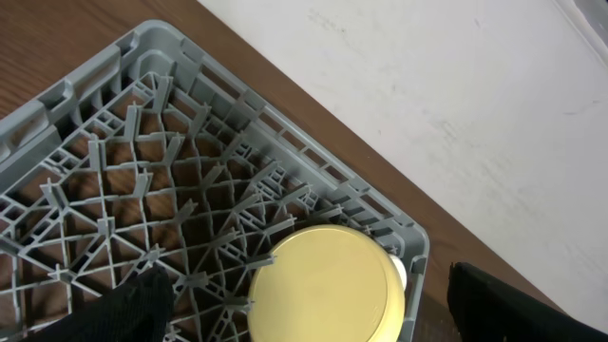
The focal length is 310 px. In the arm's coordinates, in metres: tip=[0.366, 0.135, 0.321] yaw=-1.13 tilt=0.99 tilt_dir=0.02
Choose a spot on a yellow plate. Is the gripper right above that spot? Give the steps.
Yellow plate: pixel (328, 295)
Going straight down, the gripper lands at: (154, 297)
Error right in the picture ≈ 0.158 m
Error up in the picture ≈ 0.003 m
Picture right, in the arm's axes = (cos(yaw), sin(yaw)) = (cos(-1.13), sin(-1.13)) = (0.427, -0.904)
Picture up, in the arm's axes = (-sin(yaw), cos(yaw)) = (0.904, 0.427)
Move = error right * picture right + error up * picture up = 0.158 * (0.427, -0.904) + 0.003 * (0.904, 0.427) = (0.070, -0.142) m
New position = tip + move = (0.366, 0.135) + (0.070, -0.142) = (0.436, -0.007) m
Distance to move = sqrt(0.070^2 + (-0.142)^2) = 0.158 m
Lined up (within 0.02 m)? 0.158 >= 0.02, so no
